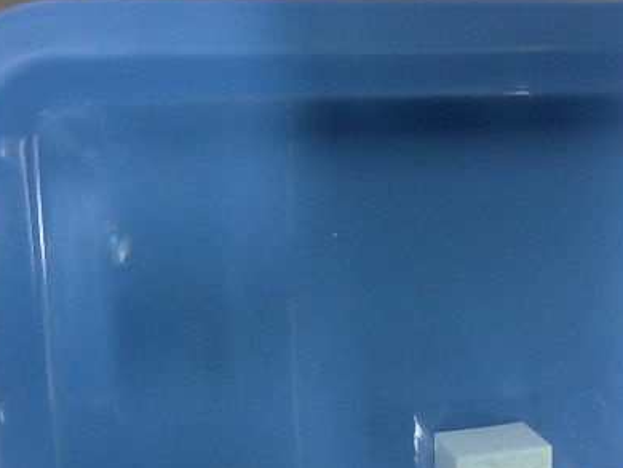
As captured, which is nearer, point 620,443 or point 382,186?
point 382,186

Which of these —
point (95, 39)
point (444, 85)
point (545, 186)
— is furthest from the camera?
point (545, 186)

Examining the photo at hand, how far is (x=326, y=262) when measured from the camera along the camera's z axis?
227 millimetres

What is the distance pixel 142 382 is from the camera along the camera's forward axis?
0.219m

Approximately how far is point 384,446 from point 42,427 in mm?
105

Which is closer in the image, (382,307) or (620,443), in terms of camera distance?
(382,307)

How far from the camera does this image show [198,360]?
0.222 metres

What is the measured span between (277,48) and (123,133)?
0.169 feet

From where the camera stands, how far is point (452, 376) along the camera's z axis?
0.242 m

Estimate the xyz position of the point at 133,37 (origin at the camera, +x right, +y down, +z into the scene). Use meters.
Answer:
(-0.044, -0.048, 0.181)

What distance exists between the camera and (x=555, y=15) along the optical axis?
20.4cm

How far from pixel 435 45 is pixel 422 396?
0.111 metres

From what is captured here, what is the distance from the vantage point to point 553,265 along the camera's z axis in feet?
0.803

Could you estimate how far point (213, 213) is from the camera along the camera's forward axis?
218 mm

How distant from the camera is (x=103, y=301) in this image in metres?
0.213

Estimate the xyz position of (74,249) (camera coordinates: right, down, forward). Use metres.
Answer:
(-0.068, 0.005, 0.210)

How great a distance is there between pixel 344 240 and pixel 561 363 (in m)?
0.087

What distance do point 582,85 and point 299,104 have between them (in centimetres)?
9.1

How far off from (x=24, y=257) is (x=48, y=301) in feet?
0.046

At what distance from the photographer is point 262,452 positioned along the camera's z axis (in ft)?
0.753

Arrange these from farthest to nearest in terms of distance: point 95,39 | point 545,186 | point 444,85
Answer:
point 545,186 → point 444,85 → point 95,39

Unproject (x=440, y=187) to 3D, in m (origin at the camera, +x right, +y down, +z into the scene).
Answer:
(0.040, -0.014, 0.233)
